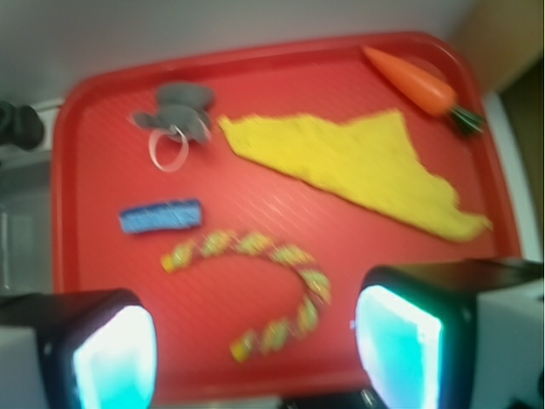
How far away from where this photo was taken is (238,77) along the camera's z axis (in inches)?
10.76

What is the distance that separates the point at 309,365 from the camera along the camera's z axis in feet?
0.720

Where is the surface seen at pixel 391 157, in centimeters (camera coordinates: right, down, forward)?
(11.7, -4.5, 24.4)

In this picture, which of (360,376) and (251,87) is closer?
(360,376)

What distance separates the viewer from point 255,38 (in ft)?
0.861

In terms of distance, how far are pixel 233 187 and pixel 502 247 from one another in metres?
0.240

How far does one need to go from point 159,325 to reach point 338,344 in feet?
0.490

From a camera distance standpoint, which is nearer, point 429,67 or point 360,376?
point 360,376

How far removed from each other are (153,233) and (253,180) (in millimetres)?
100

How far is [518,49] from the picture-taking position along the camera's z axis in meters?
0.196

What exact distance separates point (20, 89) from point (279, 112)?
0.271 metres

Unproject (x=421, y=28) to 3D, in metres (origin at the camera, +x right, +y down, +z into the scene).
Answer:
(0.158, -0.175, 0.255)

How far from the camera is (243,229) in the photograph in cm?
24.1

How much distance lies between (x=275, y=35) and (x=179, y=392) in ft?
1.068

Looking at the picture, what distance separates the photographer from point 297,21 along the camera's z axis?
0.250 m

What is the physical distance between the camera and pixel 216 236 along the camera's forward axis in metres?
0.232

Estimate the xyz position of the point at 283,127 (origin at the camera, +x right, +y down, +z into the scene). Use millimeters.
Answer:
(22, -72, 250)

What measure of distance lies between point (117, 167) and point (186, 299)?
139 mm

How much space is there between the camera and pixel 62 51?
9.53 inches

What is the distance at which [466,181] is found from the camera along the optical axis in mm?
244
